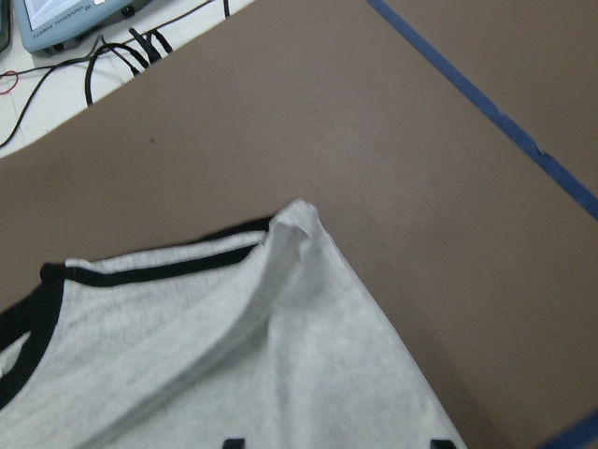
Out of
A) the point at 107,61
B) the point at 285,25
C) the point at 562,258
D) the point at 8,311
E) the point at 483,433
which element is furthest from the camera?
the point at 107,61

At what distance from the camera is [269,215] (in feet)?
0.98

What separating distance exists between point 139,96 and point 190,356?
233 millimetres

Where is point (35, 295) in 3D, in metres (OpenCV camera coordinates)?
(-0.197, 0.053, 0.320)

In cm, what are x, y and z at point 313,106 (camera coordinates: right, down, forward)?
(1.0, -8.9, 32.8)

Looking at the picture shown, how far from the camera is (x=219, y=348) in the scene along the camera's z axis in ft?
0.89

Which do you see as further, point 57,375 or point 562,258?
point 57,375

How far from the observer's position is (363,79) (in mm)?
327

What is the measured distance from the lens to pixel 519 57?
0.30 meters

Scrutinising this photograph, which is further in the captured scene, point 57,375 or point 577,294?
point 57,375

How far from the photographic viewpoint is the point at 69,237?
1.102 feet

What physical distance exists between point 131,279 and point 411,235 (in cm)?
19.5

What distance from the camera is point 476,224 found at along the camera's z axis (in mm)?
263

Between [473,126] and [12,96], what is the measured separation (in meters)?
0.61

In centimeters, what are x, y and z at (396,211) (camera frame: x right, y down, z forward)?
(6.2, -0.7, 27.9)

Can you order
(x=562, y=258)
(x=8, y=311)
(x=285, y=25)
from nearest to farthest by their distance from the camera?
(x=562, y=258), (x=8, y=311), (x=285, y=25)

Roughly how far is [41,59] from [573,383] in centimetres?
71.4

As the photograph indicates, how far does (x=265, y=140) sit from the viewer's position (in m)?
0.33

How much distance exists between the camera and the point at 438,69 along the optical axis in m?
0.31

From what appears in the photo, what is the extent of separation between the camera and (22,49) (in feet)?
2.08

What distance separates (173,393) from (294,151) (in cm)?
18.2

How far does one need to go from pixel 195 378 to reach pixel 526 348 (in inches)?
7.53

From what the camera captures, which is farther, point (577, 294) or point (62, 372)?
point (62, 372)
